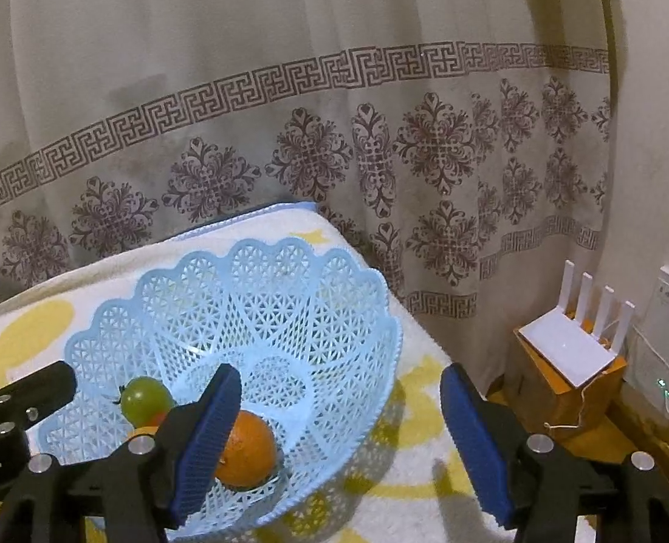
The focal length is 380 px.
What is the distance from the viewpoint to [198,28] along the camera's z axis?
391mm

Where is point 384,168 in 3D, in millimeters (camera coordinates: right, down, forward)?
(62, -130, 456)

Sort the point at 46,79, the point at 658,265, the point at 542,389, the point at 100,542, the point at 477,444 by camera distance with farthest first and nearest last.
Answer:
the point at 542,389 → the point at 658,265 → the point at 46,79 → the point at 100,542 → the point at 477,444

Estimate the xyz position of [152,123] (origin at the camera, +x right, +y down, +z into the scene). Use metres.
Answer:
(-0.247, -0.201, 0.436)

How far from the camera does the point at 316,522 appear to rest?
0.144 m

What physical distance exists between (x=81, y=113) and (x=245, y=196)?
27.6 centimetres

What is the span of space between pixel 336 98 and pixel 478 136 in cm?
24.7

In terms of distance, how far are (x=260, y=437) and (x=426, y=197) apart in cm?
46.1

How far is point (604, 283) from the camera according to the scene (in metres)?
0.732

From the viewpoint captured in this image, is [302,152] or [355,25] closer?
[355,25]

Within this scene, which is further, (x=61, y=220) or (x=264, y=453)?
(x=61, y=220)

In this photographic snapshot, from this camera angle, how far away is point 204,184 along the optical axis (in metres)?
0.504

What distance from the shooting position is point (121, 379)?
21.7 cm

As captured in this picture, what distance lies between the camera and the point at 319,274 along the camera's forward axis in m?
0.248

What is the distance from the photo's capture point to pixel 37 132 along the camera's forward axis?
0.367 m

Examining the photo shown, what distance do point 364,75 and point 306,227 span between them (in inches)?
7.70

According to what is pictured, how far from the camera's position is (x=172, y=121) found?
1.457 feet

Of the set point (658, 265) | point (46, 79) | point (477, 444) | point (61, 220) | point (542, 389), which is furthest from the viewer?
point (542, 389)

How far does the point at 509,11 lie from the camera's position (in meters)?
0.500

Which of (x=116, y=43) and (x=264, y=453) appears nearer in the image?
(x=264, y=453)

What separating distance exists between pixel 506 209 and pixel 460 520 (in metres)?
0.686

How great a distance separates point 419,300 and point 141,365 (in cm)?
48.9

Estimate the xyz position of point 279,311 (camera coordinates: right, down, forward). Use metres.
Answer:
(-0.039, 0.029, 0.263)
